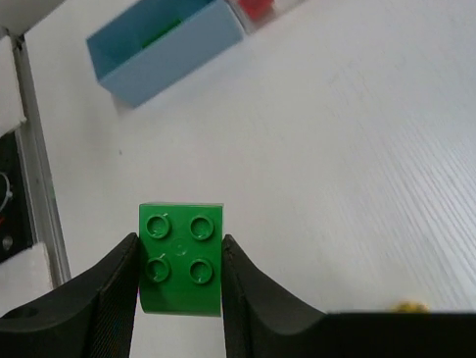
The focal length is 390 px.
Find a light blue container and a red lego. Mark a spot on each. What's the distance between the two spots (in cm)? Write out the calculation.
Light blue container: pixel (159, 57), depth ≈ 43.5 cm
Red lego: pixel (257, 3), depth ≈ 42.2 cm
Offset in the image plane ≈ 12.3 cm
Depth offset = 43.5 − 42.2 = 1.3 cm
Straight-line distance = √(offset in the image plane² + depth offset²) = √(12.3² + 1.3²) = 12.4 cm
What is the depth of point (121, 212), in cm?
48.0
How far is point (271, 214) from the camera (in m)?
0.393
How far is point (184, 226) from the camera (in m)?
0.143
